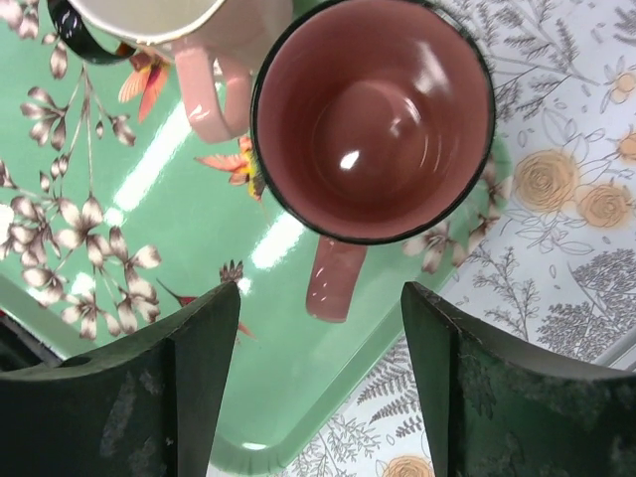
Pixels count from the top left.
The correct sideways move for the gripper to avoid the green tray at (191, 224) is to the right.
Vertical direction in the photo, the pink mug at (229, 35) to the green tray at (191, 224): down.
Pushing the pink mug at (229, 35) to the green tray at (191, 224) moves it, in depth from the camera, farther
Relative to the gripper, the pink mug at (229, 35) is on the left.
